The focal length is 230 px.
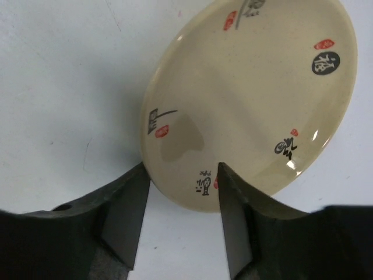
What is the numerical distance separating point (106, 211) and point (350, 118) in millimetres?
218

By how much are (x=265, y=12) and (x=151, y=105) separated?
77 mm

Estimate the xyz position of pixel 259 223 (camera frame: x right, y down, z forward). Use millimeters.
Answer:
(17, 21, 58)

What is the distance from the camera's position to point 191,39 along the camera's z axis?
113 millimetres

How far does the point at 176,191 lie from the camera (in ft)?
0.53

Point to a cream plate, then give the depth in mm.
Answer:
(250, 93), 146 mm

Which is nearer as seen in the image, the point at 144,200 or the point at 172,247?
the point at 144,200

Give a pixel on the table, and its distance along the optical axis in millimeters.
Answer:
(58, 87), 106 millimeters

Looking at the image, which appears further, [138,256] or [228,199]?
[138,256]

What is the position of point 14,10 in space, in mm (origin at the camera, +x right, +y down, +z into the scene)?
(-68, -49, 87)

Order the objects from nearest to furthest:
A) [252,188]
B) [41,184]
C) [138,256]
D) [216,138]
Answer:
[252,188], [41,184], [216,138], [138,256]

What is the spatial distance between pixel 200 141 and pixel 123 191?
0.07 m

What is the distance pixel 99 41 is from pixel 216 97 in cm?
6.9

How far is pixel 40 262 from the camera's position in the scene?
48 mm

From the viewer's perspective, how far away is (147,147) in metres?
0.13

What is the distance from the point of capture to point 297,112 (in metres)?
0.17

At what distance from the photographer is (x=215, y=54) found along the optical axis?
0.404 feet

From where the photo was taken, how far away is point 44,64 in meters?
0.10

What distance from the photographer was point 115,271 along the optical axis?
0.277 feet
